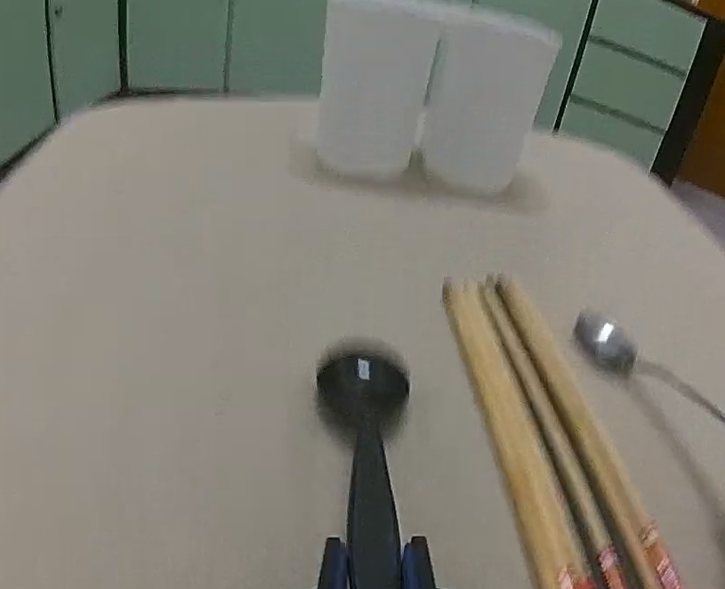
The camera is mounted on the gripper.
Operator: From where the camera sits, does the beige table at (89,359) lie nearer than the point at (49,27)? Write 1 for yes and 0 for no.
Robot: 1
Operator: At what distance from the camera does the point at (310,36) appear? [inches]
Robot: That's 70.8 inches.
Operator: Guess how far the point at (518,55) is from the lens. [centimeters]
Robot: Around 31.9 centimeters.
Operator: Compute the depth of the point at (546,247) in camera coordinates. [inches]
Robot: It's 13.3 inches away.
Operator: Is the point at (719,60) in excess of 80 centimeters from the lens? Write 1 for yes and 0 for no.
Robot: 1
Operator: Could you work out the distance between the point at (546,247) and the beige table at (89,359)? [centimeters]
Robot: Around 27.2 centimeters, point to point.
